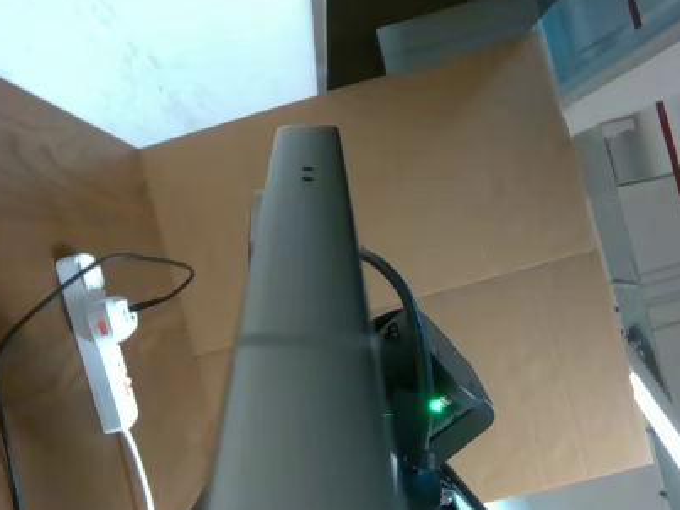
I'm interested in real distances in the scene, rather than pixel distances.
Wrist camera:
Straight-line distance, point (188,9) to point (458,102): 603 millimeters.
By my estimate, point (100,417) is 603 millimeters from the camera.
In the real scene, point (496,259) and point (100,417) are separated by 729 millimeters, point to point.
